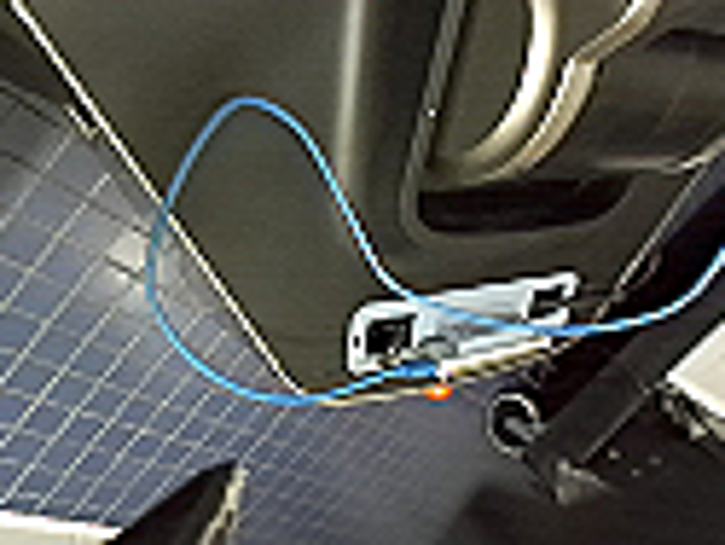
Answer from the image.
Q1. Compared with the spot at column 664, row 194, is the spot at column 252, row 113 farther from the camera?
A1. No.

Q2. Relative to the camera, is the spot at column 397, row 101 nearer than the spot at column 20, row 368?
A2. Yes.

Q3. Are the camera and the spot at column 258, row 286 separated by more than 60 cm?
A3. No.

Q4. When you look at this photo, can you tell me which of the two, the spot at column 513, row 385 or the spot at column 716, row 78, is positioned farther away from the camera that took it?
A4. spot at column 513, row 385

